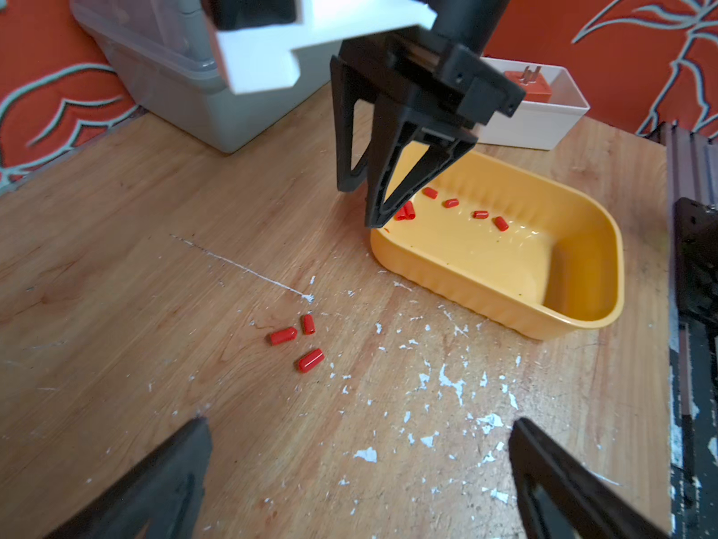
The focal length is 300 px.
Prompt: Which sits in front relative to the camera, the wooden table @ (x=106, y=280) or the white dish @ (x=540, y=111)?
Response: wooden table

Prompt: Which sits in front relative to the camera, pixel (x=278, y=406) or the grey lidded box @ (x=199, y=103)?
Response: pixel (x=278, y=406)

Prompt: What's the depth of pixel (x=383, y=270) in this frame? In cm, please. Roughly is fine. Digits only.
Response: 34

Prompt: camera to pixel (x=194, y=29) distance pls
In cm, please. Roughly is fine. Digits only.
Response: 28

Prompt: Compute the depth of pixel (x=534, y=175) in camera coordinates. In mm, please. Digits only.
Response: 343

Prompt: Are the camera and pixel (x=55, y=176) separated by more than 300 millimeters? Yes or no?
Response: Yes.

